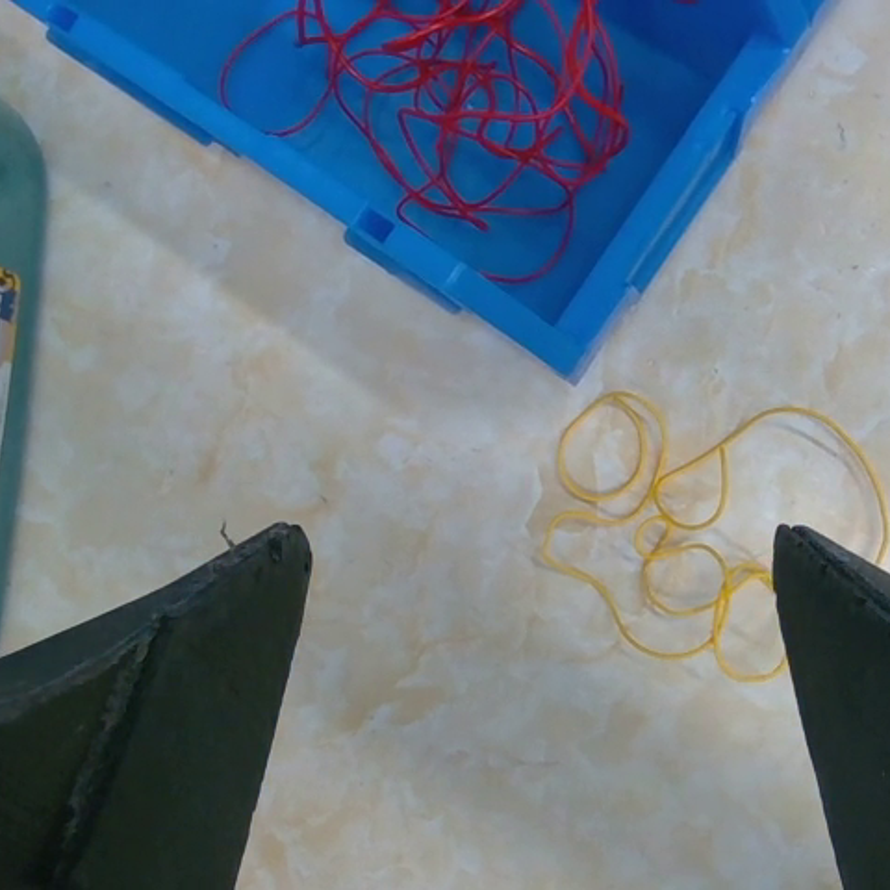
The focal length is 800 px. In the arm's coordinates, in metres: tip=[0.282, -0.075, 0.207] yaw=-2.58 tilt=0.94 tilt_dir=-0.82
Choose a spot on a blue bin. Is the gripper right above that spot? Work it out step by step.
Blue bin: pixel (701, 50)
Going straight down, the gripper lands at: (649, 512)
Offset right in the picture ≈ 0.023 m
Offset up in the picture ≈ 0.184 m
Picture right, in the arm's axes = (cos(yaw), sin(yaw)) = (cos(-2.58), sin(-2.58)) = (-0.846, -0.533)
Picture up, in the arm's axes = (-sin(yaw), cos(yaw)) = (0.533, -0.846)
Move = offset right × picture right + offset up × picture up = 0.023 × (-0.846, -0.533) + 0.184 × (0.533, -0.846) = (0.079, -0.168) m
New position = tip + move = (0.282, -0.075) + (0.079, -0.168) = (0.361, -0.243) m
Length of the move = √(0.079² + (-0.168)²) = 0.186 m
Lined up (within 0.02 m)? 0.186 ≥ 0.02, so no
